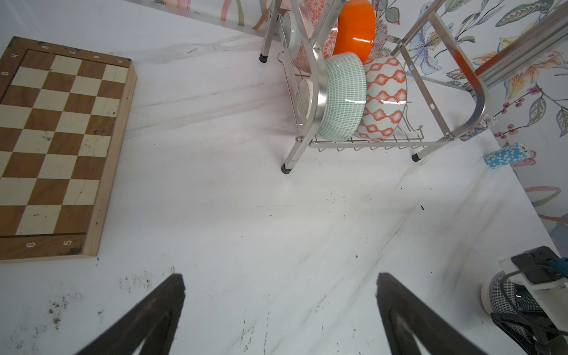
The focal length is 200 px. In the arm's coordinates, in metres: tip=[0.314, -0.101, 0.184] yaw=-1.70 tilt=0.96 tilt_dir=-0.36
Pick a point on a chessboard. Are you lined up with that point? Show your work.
Chessboard: pixel (66, 88)
Going straight down, the gripper lands at: (238, 280)
Error right in the image ≈ -0.224 m
Error up in the image ≈ 0.194 m
Image right, in the arm's axes = (cos(yaw), sin(yaw)) = (cos(-1.70), sin(-1.70)) = (-0.129, -0.992)
Image up, in the arm's axes = (-sin(yaw), cos(yaw)) = (0.992, -0.129)
Move = error right × image right + error up × image up = -0.224 × (-0.129, -0.992) + 0.194 × (0.992, -0.129) = (0.221, 0.197) m
Target = tip + move = (0.314, -0.101) + (0.221, 0.197) = (0.535, 0.096) m
Distance to move = √(0.221² + 0.197²) = 0.296 m
Lined up (within 0.02 m)? 0.296 ≥ 0.02, so no
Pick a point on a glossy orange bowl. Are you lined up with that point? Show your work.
Glossy orange bowl: pixel (356, 27)
Going straight down, the gripper lands at: (238, 280)
Error right in the image ≈ 0.128 m
Error up in the image ≈ 0.313 m
Image right, in the arm's axes = (cos(yaw), sin(yaw)) = (cos(-1.70), sin(-1.70)) = (-0.129, -0.992)
Image up, in the arm's axes = (-sin(yaw), cos(yaw)) = (0.992, -0.129)
Move = error right × image right + error up × image up = 0.128 × (-0.129, -0.992) + 0.313 × (0.992, -0.129) = (0.294, -0.167) m
Target = tip + move = (0.314, -0.101) + (0.294, -0.167) = (0.608, -0.268) m
Distance to move = √(0.294² + (-0.167)²) = 0.338 m
Lined up (within 0.02 m)? 0.338 ≥ 0.02, so no
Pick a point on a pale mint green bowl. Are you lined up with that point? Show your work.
Pale mint green bowl: pixel (346, 70)
Going straight down, the gripper lands at: (238, 280)
Error right in the image ≈ 0.087 m
Error up in the image ≈ 0.204 m
Image right, in the arm's axes = (cos(yaw), sin(yaw)) = (cos(-1.70), sin(-1.70)) = (-0.129, -0.992)
Image up, in the arm's axes = (-sin(yaw), cos(yaw)) = (0.992, -0.129)
Move = error right × image right + error up × image up = 0.087 × (-0.129, -0.992) + 0.204 × (0.992, -0.129) = (0.191, -0.113) m
Target = tip + move = (0.314, -0.101) + (0.191, -0.113) = (0.505, -0.214) m
Distance to move = √(0.191² + (-0.113)²) = 0.222 m
Lined up (within 0.02 m)? 0.222 ≥ 0.02, so no
